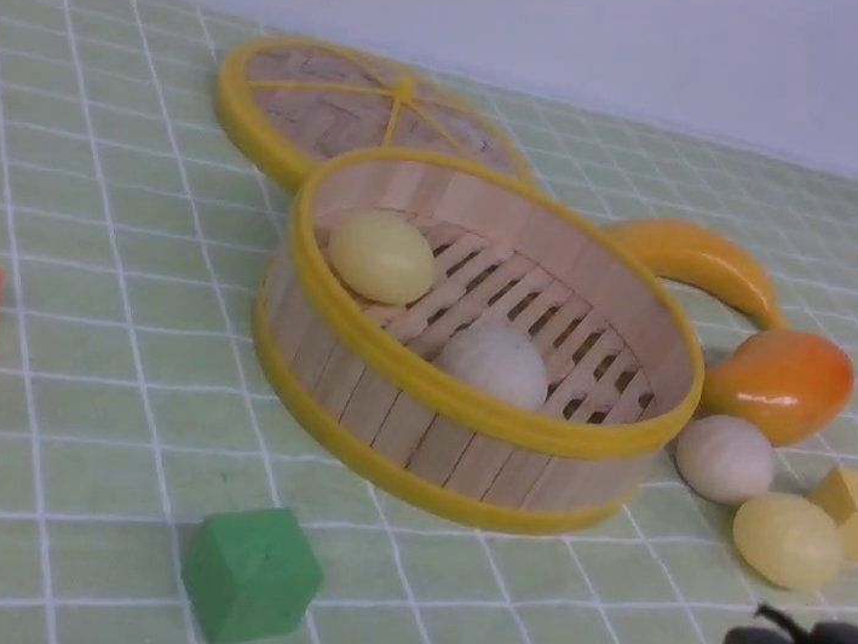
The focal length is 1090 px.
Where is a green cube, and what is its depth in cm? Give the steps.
Location: (249, 562)
Edges: (186, 587), (317, 560)
Apparent span = √((317 − 186)² + (587 − 560)²) = 134 px
Real span ≈ 4.9 cm
Distance = focal length × real span / apparent span = 1090 × 4.9 / 134 = 39.9 cm
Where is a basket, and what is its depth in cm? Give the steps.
Location: (519, 471)
Edges: (288, 234), (654, 457)
Apparent span = √((654 − 288)² + (457 − 234)²) = 429 px
Real span ≈ 19.3 cm
Distance = focal length × real span / apparent span = 1090 × 19.3 / 429 = 49.0 cm
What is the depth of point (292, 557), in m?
0.388
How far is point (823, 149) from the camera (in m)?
1.089
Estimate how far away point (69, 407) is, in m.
0.446
